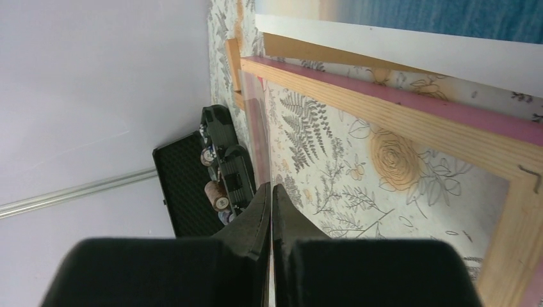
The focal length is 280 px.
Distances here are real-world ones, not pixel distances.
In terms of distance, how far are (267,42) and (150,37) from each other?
36.3 cm

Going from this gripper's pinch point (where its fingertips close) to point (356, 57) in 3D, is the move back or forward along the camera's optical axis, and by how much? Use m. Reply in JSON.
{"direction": "forward", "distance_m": 0.027}

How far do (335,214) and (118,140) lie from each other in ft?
2.283

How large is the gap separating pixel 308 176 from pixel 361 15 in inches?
6.90

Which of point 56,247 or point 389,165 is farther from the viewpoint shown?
point 56,247

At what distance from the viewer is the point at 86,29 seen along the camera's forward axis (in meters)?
0.486

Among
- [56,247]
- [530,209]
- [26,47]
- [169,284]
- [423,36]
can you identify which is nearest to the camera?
[169,284]

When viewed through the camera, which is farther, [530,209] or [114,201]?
[114,201]

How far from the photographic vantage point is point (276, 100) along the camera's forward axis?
0.330 m

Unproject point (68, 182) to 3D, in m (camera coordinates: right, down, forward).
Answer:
(-0.615, 0.078, 0.821)

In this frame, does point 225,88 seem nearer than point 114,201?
Yes

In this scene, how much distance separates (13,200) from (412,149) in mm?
1055

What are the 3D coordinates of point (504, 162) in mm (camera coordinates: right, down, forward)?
(82, 2, 97)

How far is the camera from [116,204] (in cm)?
87.7

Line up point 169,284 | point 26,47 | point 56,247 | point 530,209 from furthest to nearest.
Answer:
point 56,247 > point 26,47 > point 530,209 > point 169,284

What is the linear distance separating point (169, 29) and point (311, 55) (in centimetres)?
43.7

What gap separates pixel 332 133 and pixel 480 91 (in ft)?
0.406

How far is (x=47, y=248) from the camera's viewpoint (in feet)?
2.588

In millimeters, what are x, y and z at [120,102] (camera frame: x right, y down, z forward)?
(-362, -128, 650)

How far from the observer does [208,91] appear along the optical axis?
0.740m

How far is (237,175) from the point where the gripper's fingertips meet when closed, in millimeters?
408

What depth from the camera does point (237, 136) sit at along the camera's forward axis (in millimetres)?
583

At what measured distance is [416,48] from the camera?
134 mm

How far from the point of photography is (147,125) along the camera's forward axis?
2.458 ft

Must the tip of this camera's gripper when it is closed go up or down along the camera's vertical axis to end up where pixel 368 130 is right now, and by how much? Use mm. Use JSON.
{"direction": "up", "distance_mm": 36}

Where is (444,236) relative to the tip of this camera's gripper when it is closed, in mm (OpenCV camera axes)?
(96, 27, 5)

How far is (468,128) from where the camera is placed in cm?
10.5
